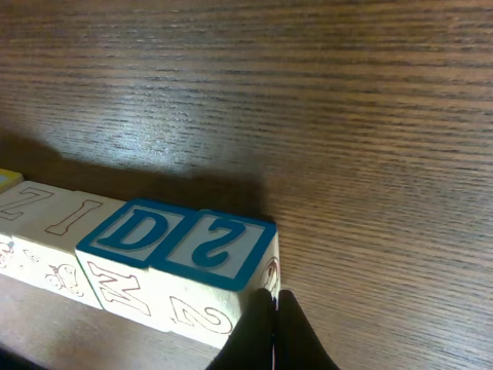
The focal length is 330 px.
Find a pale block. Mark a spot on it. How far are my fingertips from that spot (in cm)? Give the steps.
Where the fingertips would meet: at (271, 306), depth ≈ 9.5 cm
Pale block: at (47, 237), depth ≈ 11.4 cm
Forward = object depth − fingertip depth = 11.4 − 9.5 = 1.9 cm
Right of the fingertips ≈ -7.7 cm
Down from the fingertips ≈ -1.6 cm
Distance = √(forward² + right² + down²) = √(1.9² + (-7.7)² + (-1.6)²) = 8.1 cm
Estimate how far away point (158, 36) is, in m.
0.09
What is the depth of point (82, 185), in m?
0.14
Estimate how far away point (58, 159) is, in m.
0.13
